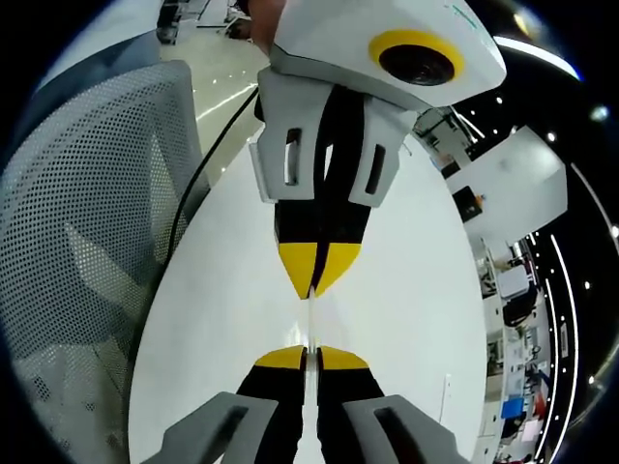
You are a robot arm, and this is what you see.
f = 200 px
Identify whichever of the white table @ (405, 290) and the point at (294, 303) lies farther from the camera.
white table @ (405, 290)

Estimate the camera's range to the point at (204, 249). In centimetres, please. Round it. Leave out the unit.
20

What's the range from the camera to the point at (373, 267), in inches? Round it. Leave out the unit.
13

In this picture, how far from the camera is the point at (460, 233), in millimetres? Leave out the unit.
891

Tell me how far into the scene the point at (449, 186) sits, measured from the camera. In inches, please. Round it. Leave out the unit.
89

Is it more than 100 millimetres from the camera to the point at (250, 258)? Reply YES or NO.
YES

